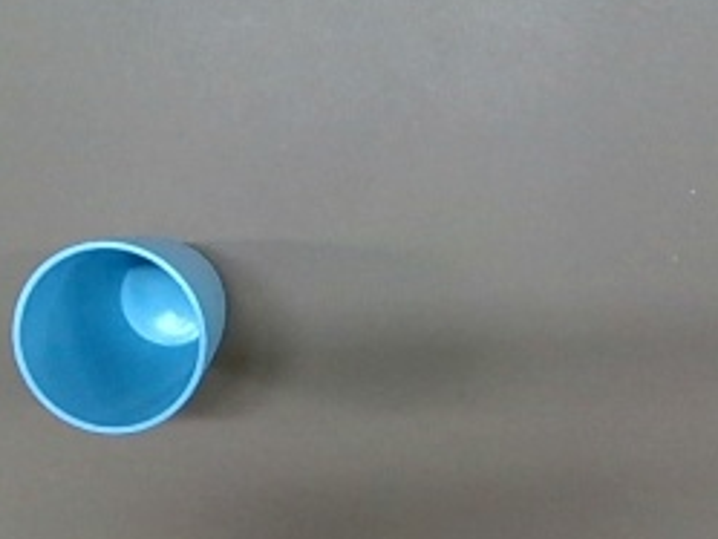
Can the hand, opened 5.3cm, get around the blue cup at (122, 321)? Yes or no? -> no
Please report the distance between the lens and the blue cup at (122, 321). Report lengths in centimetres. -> 54.6cm
